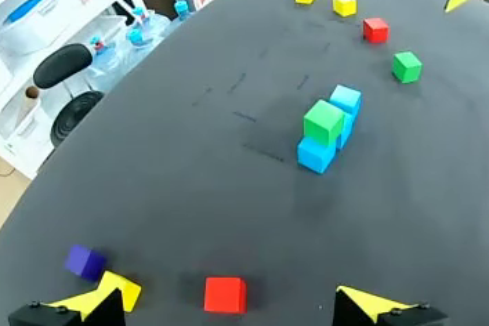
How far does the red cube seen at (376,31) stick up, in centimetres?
approx. 3 cm
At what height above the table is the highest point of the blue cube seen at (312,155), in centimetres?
approx. 3 cm
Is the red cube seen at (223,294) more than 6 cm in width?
nope
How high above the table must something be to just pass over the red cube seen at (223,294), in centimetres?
approx. 3 cm
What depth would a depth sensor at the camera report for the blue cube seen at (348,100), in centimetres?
approx. 30 cm
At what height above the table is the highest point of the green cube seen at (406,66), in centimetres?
approx. 3 cm
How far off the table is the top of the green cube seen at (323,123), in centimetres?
approx. 6 cm
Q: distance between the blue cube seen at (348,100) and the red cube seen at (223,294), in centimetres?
approx. 24 cm
